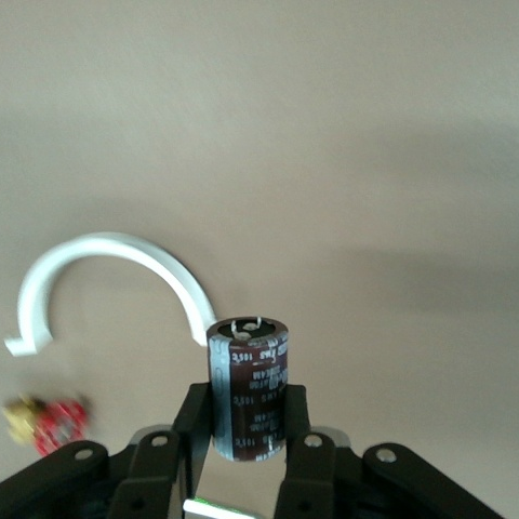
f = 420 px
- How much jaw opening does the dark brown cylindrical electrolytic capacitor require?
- 0.025 m
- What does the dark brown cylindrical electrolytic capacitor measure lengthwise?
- 0.051 m
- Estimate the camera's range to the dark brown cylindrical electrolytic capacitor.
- 0.140 m
